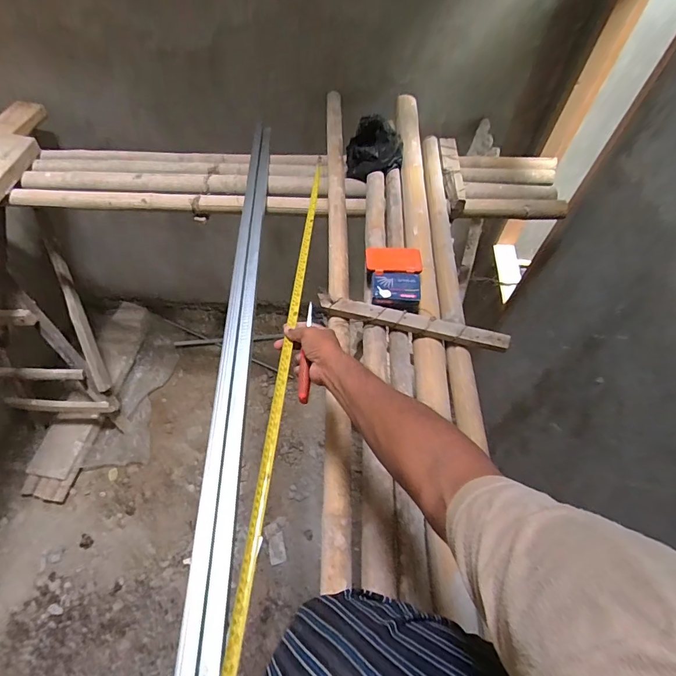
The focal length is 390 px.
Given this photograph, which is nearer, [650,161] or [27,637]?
[650,161]

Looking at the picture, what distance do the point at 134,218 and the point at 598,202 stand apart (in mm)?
2400

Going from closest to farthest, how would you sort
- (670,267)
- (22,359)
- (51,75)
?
(670,267) < (51,75) < (22,359)

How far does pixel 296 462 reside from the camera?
2.171 metres

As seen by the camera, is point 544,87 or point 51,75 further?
point 51,75

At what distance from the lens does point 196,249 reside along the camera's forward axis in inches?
99.11

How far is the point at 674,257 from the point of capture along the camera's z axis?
86.5cm

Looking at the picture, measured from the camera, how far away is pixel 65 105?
1.750 m

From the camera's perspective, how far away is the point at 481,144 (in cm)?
154.5

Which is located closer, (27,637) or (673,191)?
(673,191)

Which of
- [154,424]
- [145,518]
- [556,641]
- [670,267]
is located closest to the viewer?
[556,641]

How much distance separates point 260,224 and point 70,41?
130.7 cm

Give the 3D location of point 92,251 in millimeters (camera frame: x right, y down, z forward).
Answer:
(-1521, -535, 2414)

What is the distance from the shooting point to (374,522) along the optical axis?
0.716 m

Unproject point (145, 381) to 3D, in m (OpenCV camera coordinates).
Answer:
(-1.224, 0.280, 2.485)

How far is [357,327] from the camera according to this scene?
967 millimetres

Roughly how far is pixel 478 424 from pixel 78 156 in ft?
5.528

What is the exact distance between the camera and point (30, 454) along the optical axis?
83.86 inches

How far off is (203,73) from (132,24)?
1.018 ft

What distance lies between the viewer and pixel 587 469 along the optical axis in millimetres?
1036

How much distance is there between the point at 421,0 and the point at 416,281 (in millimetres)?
1154

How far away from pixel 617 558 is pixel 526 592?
0.167ft

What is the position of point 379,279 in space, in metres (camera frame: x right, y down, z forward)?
(0.102, -0.144, 0.961)
